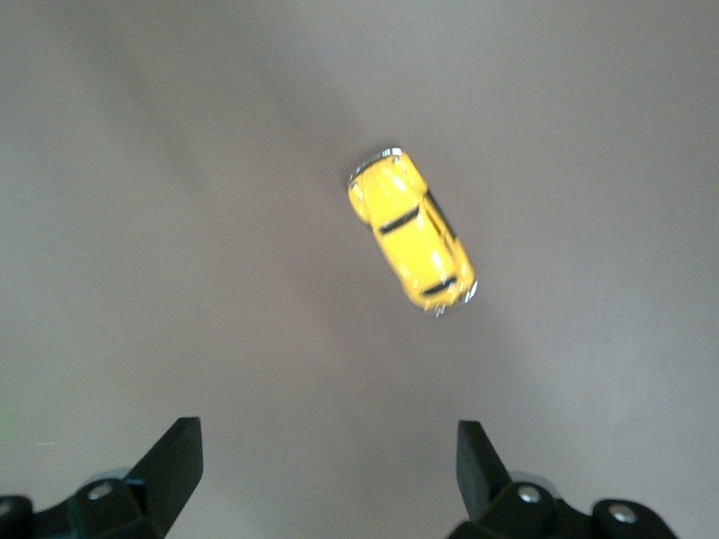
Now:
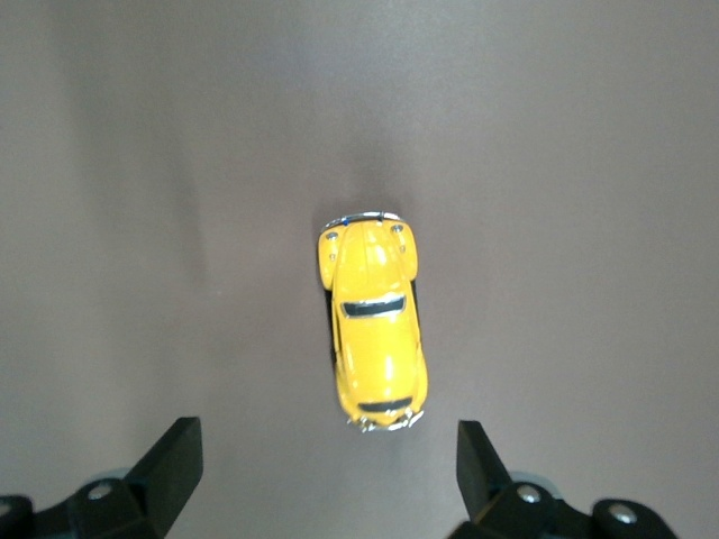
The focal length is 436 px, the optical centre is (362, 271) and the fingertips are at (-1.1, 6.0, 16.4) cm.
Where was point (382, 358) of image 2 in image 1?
[428, 255]
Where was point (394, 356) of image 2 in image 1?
[437, 250]
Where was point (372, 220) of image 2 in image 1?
[378, 161]
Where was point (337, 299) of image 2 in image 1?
[374, 227]
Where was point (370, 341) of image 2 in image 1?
[408, 246]
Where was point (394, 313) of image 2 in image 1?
[417, 220]
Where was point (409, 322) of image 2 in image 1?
[431, 222]
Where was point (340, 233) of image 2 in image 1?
[359, 180]
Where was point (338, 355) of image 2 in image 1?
[394, 268]
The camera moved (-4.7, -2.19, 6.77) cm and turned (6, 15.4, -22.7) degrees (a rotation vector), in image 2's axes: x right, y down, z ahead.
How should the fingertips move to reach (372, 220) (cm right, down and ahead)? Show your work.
Match in image 1: (378, 161)
Lens distortion: small
Without the rotation = (378, 161) rotated by (-6, -15.4, 22.7) degrees = (296, 198)
Parallax in x = 296 − 372 = -76 px
Pixels from centre = 296 − 362 = -66 px
Depth = (focal length × move right − pixels from centre × move ahead) / parallax = (436 × (-4.7) − (-66) × 6.77) / (-76) = (-2049.2 − (-446.82)) / (-76) = -1602.38 / (-76) = 21.1 cm
Right of the camera = (x − centre x) × depth / focal length = (372 − 362) × 21.1 / 436 = 0.5 cm
Down from the camera = (y − centre y) × depth / focal length = (220 − 271) × 21.1 / 436 = -2.5 cm
Offset = (right, down, depth) − fingertips = (0.5, -2.5, 21.1) − (-1.1, 6.0, 16.4) = (1.6, -8.5, 4.7) cm
If I closed now, would that point be between the fingertips? no
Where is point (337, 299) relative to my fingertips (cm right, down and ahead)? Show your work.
Match in image 1: (374, 227)
Lens distortion: small
Without the rotation = (374, 227) rotated by (-6, -15.4, 22.7) degrees = (266, 256)
Parallax in x = 266 − 337 = -71 px
Pixels from centre = 266 − 362 = -96 px
Depth = (focal length × move right − pixels from centre × move ahead) / parallax = (436 × (-4.7) − (-96) × 6.77) / (-71) = (-2049.2 − (-649.92)) / (-71) = -1399.28 / (-71) = 19.7 cm
Right of the camera = (x − centre x) × depth / focal length = (337 − 362) × 19.7 / 436 = -1.1 cm
Down from the camera = (y − centre y) × depth / focal length = (299 − 271) × 19.7 / 436 = 1.3 cm
Offset = (right, down, depth) − fingertips = (-1.1, 1.3, 19.7) − (-1.1, 6.0, 16.4) = (0.0, -4.7, 3.3) cm
If I closed now, would that point be between the fingertips? no
